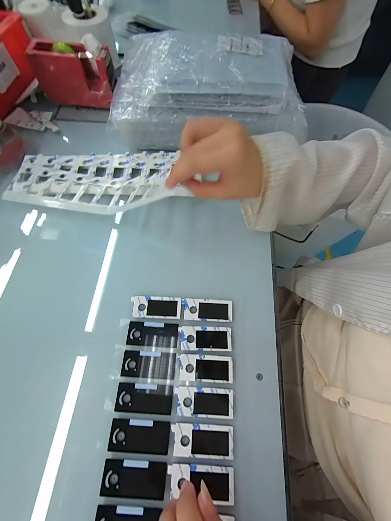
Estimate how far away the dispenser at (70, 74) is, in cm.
39.7
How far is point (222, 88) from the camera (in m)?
0.32
